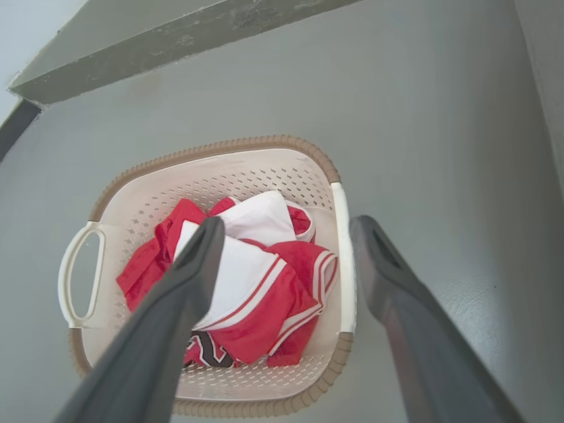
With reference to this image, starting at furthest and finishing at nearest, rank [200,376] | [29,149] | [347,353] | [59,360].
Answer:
[29,149], [59,360], [200,376], [347,353]

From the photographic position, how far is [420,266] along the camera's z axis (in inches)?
13.21

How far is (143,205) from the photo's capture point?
15.01 inches

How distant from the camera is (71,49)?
61.5 centimetres

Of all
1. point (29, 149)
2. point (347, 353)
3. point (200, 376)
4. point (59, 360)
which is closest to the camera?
point (347, 353)

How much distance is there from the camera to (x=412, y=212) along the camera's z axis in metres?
0.35

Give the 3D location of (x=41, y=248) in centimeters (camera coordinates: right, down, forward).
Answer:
(-44.8, 6.9, 58.9)

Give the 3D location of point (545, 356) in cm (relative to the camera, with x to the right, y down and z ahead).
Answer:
(22.5, 12.4, 27.5)

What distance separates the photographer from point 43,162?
66.4 cm

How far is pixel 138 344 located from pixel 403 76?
43.4 cm

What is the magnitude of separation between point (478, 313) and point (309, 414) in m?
0.20

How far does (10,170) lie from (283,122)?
0.67 meters

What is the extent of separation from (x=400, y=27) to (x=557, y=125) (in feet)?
0.93

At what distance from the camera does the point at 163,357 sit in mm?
66

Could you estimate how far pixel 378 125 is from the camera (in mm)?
399

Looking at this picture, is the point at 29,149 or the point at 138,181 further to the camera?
the point at 29,149

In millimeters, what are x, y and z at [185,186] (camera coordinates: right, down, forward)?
(-111, -29, 374)

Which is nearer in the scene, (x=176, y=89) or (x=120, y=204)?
(x=120, y=204)

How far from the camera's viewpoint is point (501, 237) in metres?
0.32

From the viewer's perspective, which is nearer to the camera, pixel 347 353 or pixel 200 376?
pixel 347 353

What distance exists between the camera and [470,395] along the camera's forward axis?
0.06 meters

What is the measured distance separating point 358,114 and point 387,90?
46mm

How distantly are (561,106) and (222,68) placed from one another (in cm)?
46.9
